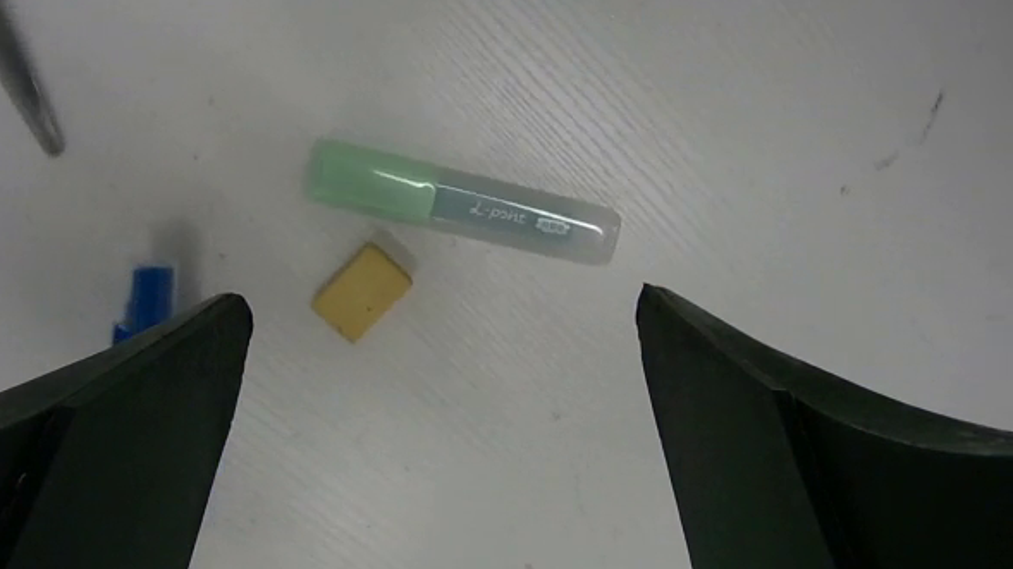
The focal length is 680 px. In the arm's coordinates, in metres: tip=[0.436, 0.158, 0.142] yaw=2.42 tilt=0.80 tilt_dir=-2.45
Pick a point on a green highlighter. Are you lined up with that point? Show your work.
Green highlighter: at (460, 201)
Where the gripper would land if lowered straight down: (406, 244)
Offset right in the picture: about 0.020 m
Offset up in the picture: about 0.017 m
Picture right, in the arm's axes = (cos(yaw), sin(yaw)) = (cos(2.42), sin(2.42)) = (-0.751, 0.661)
Picture up, in the arm's axes = (-sin(yaw), cos(yaw)) = (-0.661, -0.751)
Move = offset right * picture right + offset up * picture up = 0.020 * (-0.751, 0.661) + 0.017 * (-0.661, -0.751) = (-0.026, 0.000) m
Goal = tip + move = (0.436, 0.158) + (-0.026, 0.000) = (0.410, 0.158) m
Distance to move = sqrt((-0.026)^2 + 0.000^2) = 0.026 m
Lined up (within 0.02 m)? 0.026 >= 0.02, so no
